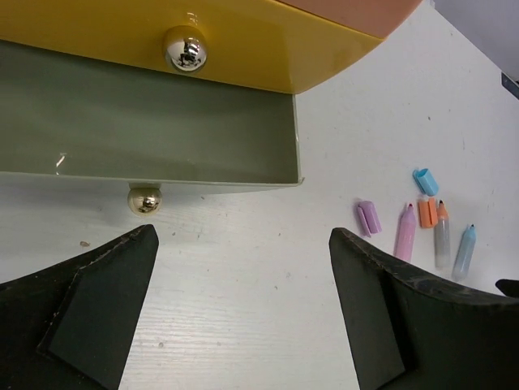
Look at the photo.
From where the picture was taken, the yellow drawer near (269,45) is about 17.1 cm away.
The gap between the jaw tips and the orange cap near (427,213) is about 41.3 cm.
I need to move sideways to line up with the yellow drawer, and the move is 1.3 cm to the right.
